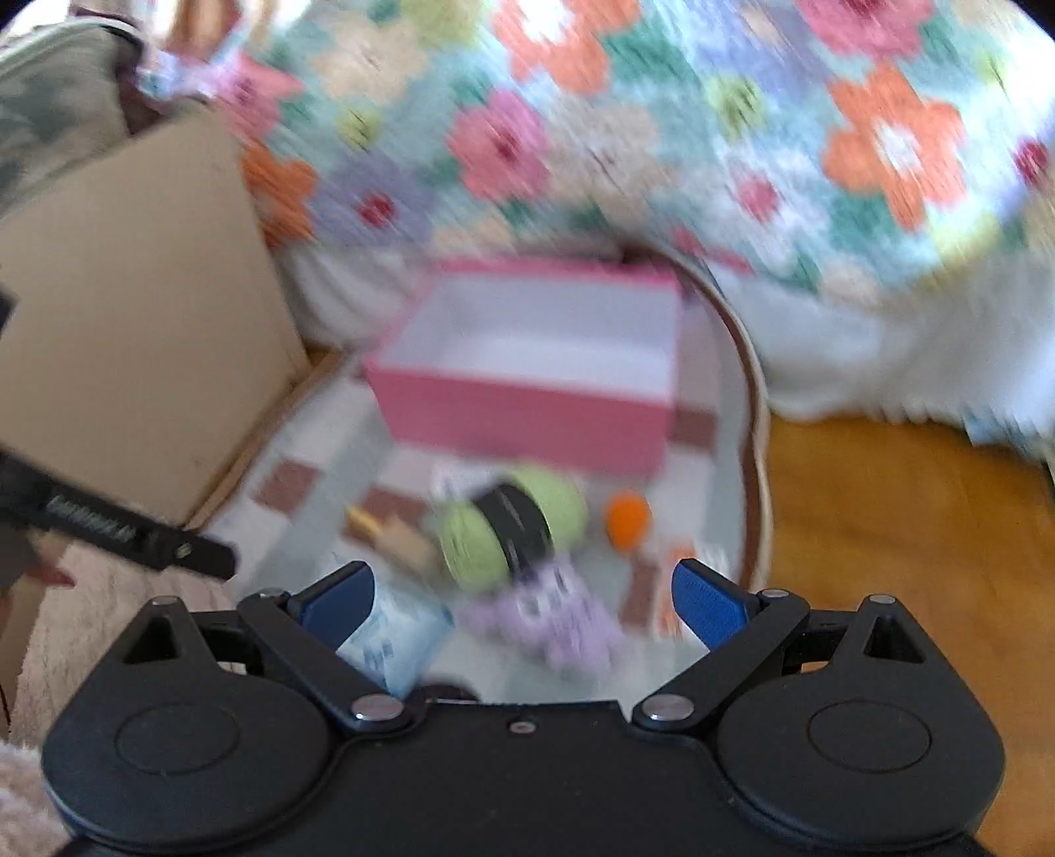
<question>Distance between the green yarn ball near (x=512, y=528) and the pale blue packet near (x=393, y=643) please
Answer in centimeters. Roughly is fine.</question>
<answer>13 centimeters</answer>
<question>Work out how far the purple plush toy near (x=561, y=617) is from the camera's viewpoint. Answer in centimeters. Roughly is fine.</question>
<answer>34 centimeters</answer>
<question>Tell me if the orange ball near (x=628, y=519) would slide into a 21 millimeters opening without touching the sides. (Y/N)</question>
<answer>N</answer>
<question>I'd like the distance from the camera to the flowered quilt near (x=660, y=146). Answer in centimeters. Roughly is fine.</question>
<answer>38 centimeters</answer>
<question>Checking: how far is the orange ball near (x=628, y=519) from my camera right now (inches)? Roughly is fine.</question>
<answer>16 inches</answer>
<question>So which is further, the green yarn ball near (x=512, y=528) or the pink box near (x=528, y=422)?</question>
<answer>the pink box</answer>
